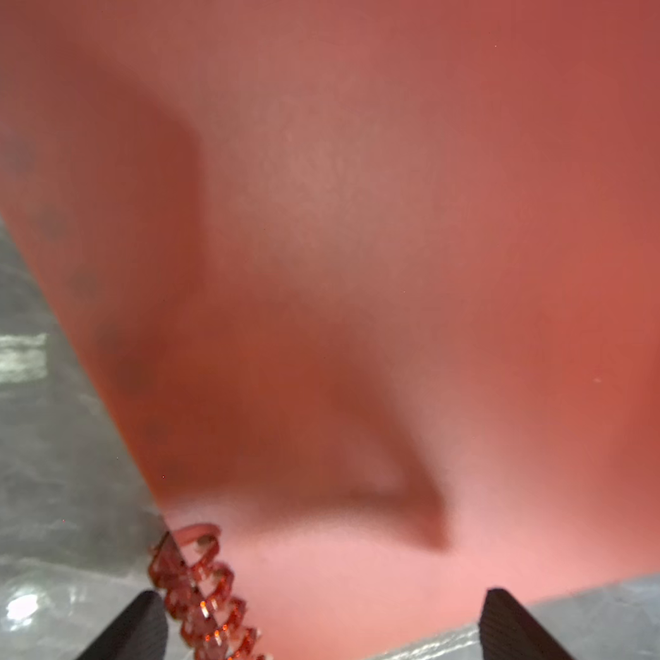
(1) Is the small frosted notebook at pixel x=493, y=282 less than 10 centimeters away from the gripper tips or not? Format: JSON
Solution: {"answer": true}
